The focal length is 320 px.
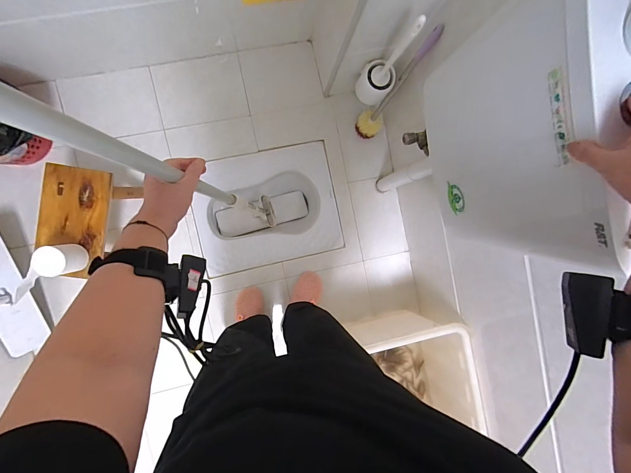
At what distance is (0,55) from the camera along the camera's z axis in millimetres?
916

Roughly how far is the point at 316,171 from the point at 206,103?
0.46m

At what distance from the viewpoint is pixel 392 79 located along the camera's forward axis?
94.0cm

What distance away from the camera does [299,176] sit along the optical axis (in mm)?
1236

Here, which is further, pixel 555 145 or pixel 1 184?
pixel 1 184

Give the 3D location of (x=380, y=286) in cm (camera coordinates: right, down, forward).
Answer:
(26.3, 20.1, 128.4)

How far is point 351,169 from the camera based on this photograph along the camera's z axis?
1.22m

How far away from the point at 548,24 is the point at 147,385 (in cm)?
55.8

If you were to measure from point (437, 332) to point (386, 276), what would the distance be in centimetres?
39.7

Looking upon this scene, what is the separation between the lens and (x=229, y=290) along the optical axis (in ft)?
3.89

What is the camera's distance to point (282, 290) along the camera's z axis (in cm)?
122.1

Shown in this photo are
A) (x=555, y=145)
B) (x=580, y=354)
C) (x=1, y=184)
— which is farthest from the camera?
(x=1, y=184)

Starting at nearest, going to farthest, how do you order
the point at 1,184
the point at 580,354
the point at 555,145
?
the point at 580,354 < the point at 555,145 < the point at 1,184

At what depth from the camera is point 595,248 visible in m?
0.38

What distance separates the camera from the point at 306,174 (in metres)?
1.23

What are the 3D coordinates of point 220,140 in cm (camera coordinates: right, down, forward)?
(-34.6, -34.7, 116.0)

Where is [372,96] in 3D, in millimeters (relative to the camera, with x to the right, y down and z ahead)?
(184, -454, 1038)

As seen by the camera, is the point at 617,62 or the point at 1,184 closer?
the point at 617,62

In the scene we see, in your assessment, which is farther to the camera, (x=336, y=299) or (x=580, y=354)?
(x=336, y=299)

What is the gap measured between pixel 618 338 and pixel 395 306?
3.431 feet

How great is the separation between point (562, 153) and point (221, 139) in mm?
1039

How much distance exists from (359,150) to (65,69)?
1.01 metres

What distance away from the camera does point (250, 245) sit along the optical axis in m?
1.22
